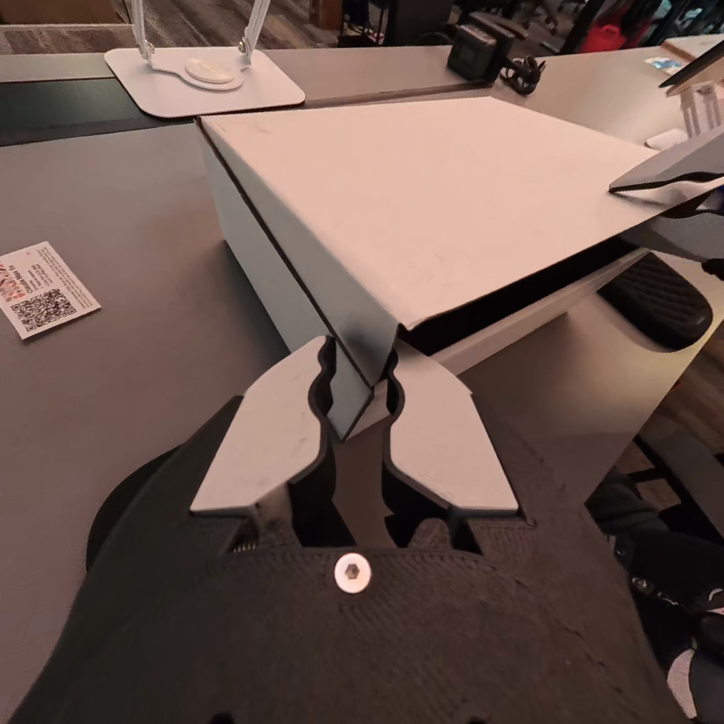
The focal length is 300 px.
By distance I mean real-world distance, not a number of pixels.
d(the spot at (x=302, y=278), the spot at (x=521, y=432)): 9.0 in.
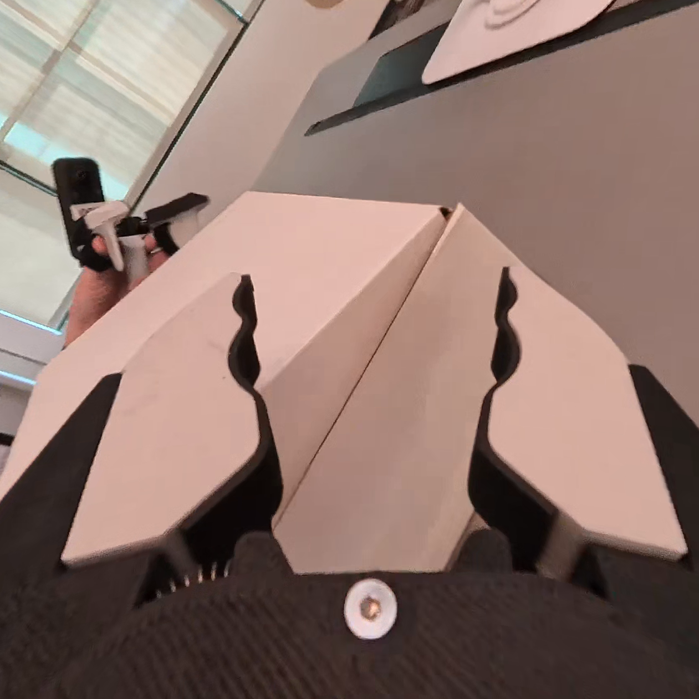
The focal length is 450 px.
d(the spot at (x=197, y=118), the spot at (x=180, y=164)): 12.2 in.
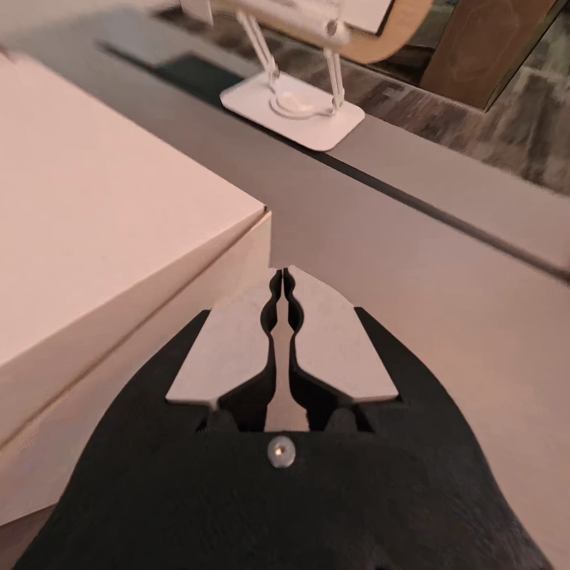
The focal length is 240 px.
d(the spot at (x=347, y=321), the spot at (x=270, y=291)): 1.5 in.
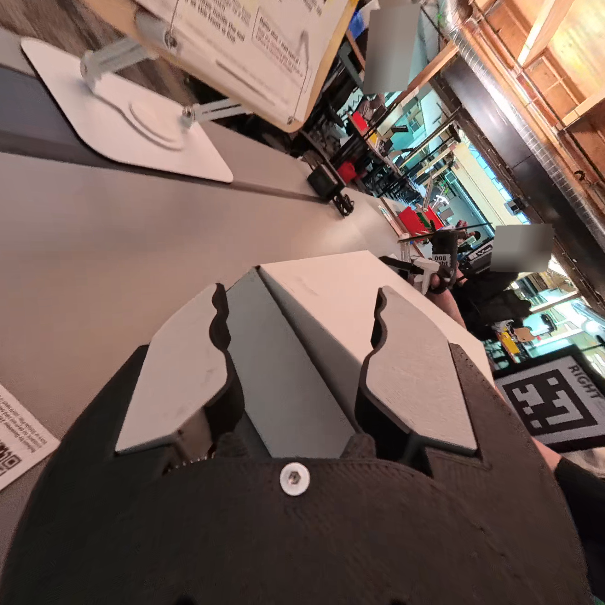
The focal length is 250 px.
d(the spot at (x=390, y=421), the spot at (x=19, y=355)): 8.5 in.
